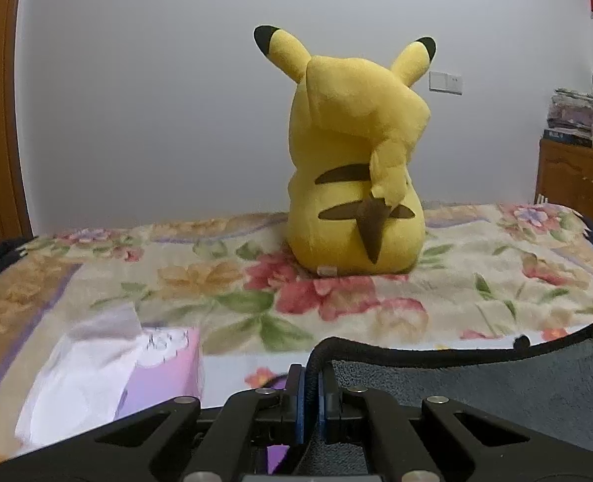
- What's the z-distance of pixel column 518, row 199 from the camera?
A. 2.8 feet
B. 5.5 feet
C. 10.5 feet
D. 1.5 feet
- B. 5.5 feet
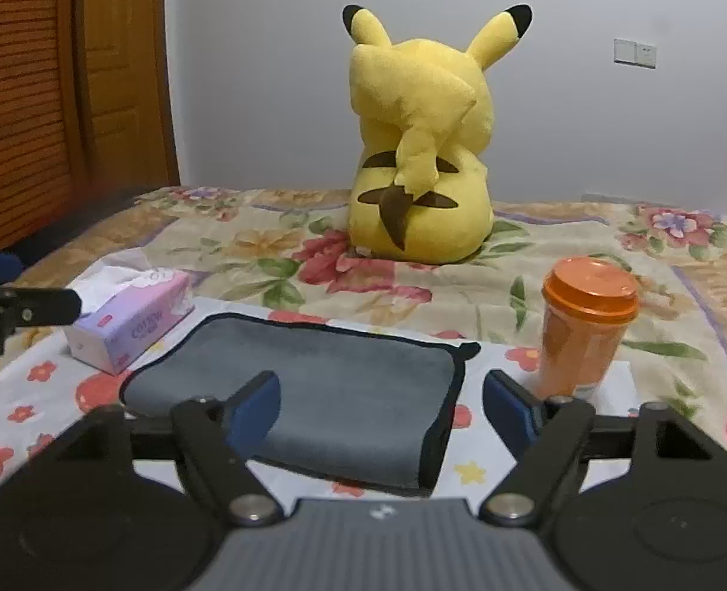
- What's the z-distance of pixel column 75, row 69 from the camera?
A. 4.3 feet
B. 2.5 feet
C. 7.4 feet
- B. 2.5 feet
